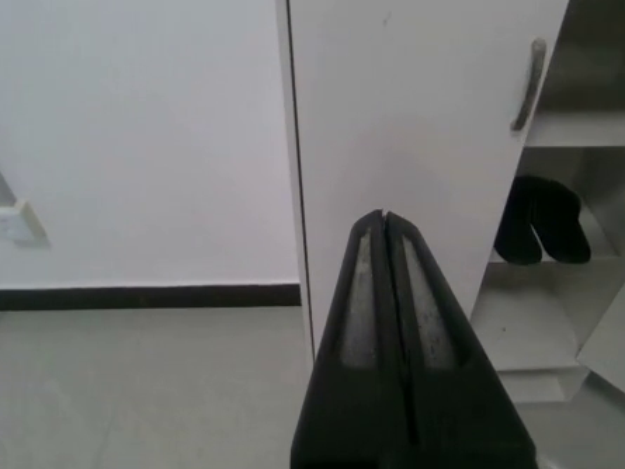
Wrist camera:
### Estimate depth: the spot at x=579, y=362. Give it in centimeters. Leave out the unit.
73.8

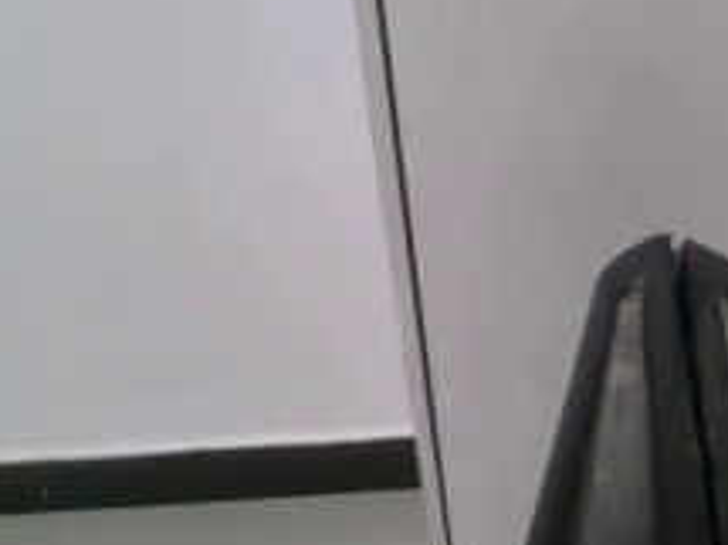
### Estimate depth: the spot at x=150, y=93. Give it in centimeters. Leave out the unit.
78.5

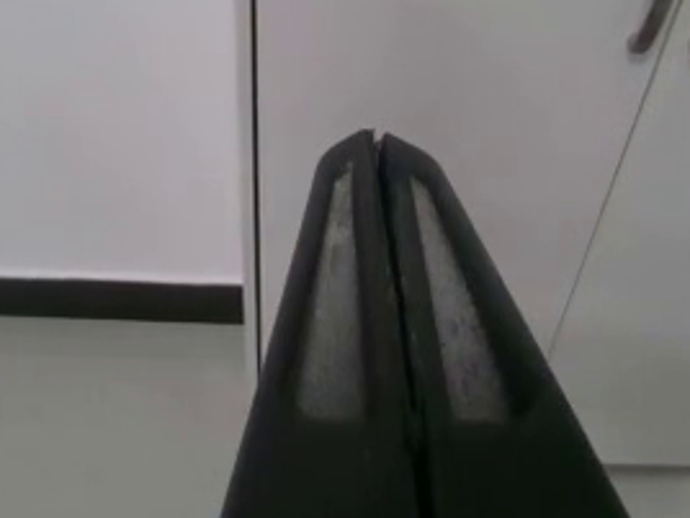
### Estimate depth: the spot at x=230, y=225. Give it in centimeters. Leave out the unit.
92.9

